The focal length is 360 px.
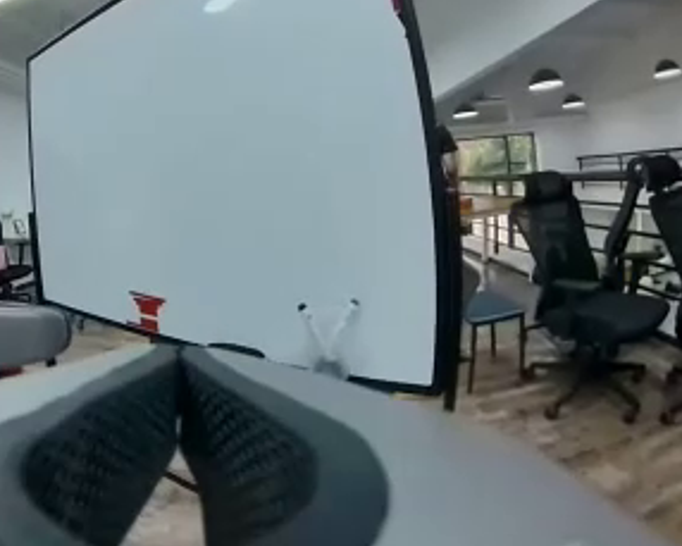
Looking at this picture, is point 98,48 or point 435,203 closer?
point 435,203

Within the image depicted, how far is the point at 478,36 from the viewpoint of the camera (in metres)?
3.88

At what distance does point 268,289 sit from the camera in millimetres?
704

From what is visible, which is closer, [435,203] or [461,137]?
[435,203]

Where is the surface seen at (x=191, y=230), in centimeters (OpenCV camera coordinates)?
(-30.9, -8.3, 72.3)

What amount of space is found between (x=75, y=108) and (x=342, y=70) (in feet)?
2.54

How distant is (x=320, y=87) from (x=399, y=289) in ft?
1.18

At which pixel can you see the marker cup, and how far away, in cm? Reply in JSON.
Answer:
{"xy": [327, 342], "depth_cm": 66.6}

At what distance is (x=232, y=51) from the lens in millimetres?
591

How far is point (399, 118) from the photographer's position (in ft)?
1.85

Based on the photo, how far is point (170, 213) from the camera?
72.9 centimetres

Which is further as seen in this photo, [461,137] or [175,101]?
[461,137]

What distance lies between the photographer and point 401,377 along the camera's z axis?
67.3 cm

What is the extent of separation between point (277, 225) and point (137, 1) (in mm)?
661

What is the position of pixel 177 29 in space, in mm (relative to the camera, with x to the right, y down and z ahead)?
(-318, -523, 603)

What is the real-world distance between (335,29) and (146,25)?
472mm

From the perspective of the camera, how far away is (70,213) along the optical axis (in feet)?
2.75

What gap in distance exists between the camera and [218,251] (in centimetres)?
71.6
